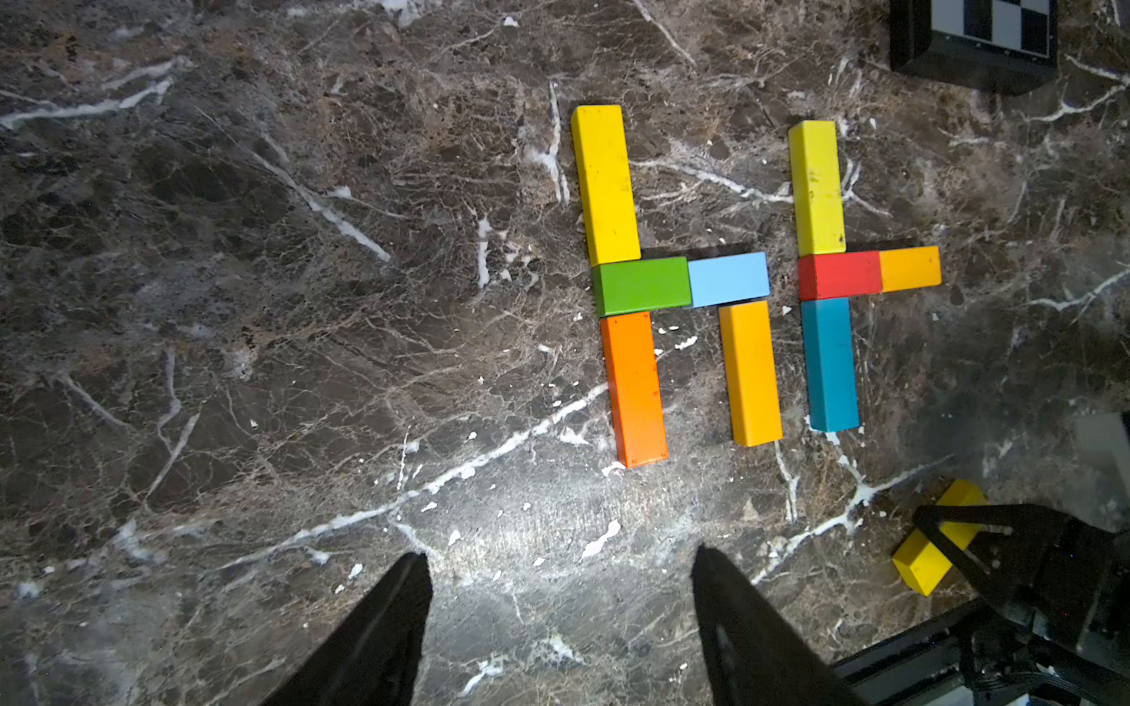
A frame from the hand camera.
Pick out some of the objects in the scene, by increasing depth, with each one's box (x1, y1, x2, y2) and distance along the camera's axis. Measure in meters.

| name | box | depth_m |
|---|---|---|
| green block | [592, 257, 692, 318] | 0.246 |
| orange block | [601, 312, 668, 468] | 0.246 |
| light blue block | [688, 252, 770, 308] | 0.263 |
| light blue block | [801, 298, 860, 432] | 0.285 |
| red block | [799, 251, 883, 301] | 0.290 |
| black box | [890, 0, 1058, 95] | 0.309 |

